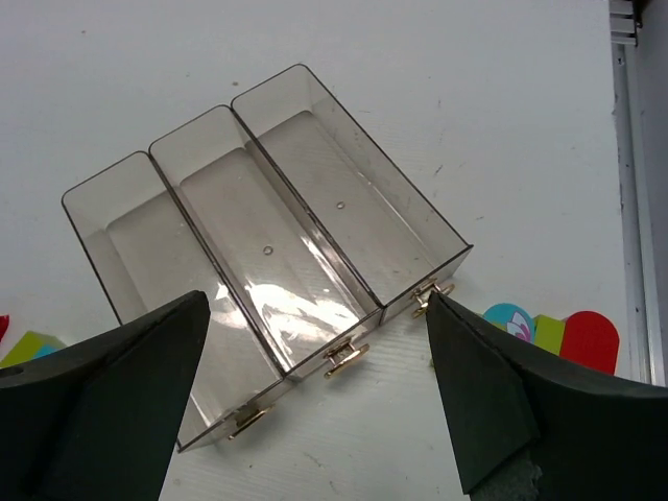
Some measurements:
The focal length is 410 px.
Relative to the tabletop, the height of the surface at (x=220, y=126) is 40mm.
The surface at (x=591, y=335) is 34mm above the tabletop.
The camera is 339mm above the tabletop.
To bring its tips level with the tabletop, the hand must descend 194mm.
